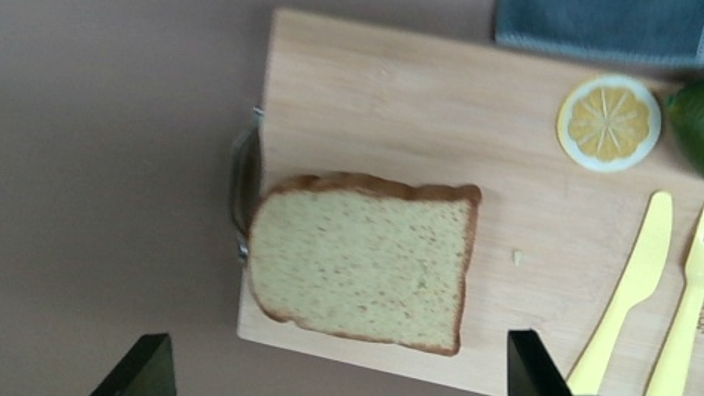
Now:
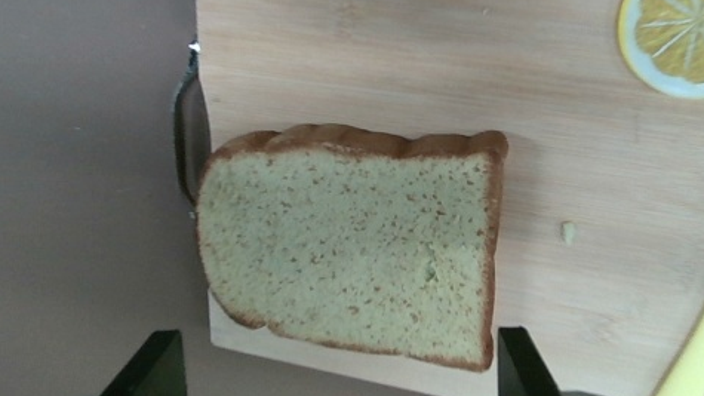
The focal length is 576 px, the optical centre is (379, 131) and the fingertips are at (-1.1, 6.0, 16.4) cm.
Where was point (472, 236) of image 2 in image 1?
[454, 256]
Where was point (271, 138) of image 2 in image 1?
[315, 181]
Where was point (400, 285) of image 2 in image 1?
[399, 290]
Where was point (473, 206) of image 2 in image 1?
[456, 236]
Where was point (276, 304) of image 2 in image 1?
[303, 303]
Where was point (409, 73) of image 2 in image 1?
[416, 141]
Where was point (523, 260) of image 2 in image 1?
[485, 275]
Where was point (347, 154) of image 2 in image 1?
[372, 196]
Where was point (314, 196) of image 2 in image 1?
[344, 224]
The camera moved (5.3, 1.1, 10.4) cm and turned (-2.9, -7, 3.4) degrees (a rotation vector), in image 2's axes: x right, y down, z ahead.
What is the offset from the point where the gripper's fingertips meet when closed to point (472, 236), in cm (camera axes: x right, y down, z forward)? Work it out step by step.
In image 1: (454, 256)
Lens distortion: small
Corrected for the turn = (454, 256) rotated by (2.9, 7, -3.4) degrees = (533, 222)
Shift in x = 533 - 472 = 61 px
Pixels from centre = 533 - 379 = 154 px
Depth = (focal length * move right - pixels from centre * move ahead) / shift = (576 * 5.3 - 154 * 10.4) / 61 = (3052.8 - 1601.6) / 61 = 1451.2 / 61 = 23.8 cm
Right of the camera = (x - centre x) * depth / focal length = (472 - 379) * 23.8 / 576 = 3.8 cm
Down from the camera = (y - centre y) * depth / focal length = (236 - 131) * 23.8 / 576 = 4.3 cm
From the fingertips = (right, down, depth) - fingertips = (3.8, 4.3, 23.8) - (-1.1, 6.0, 16.4) = (4.9, -1.7, 7.4) cm
Between the fingers? no
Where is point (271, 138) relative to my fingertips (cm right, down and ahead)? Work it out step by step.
In image 1: (315, 181)
Lens distortion: small
Corrected for the turn = (315, 181) rotated by (2.9, 7, -3.4) degrees = (388, 153)
Shift in x = 388 - 271 = 117 px
Pixels from centre = 388 - 379 = 9 px
Depth = (focal length * move right - pixels from centre * move ahead) / shift = (576 * 5.3 - 9 * 10.4) / 117 = (3052.8 - 93.6) / 117 = 2959.2 / 117 = 25.3 cm
Right of the camera = (x - centre x) * depth / focal length = (271 - 379) * 25.3 / 576 = -4.7 cm
Down from the camera = (y - centre y) * depth / focal length = (138 - 131) * 25.3 / 576 = 0.3 cm
From the fingertips = (right, down, depth) - fingertips = (-4.7, 0.3, 25.3) - (-1.1, 6.0, 16.4) = (-3.6, -5.7, 8.9) cm
Between the fingers? no
